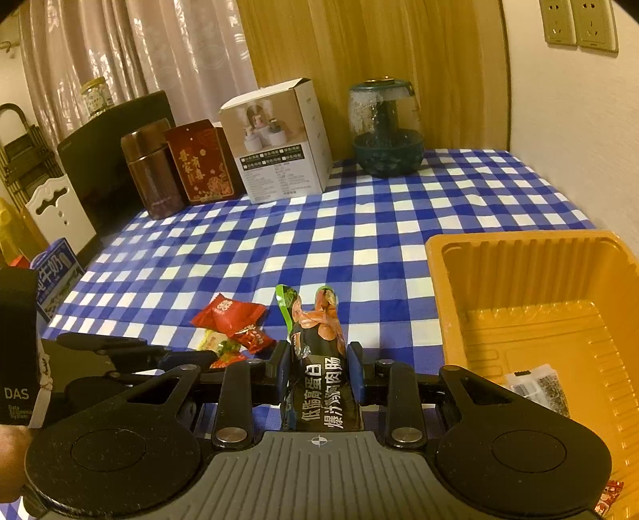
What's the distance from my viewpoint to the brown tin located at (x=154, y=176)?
19.9 inches
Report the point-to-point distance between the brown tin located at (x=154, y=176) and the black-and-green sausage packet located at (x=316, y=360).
21.6 inches
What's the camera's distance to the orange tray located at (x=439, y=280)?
7.5 inches
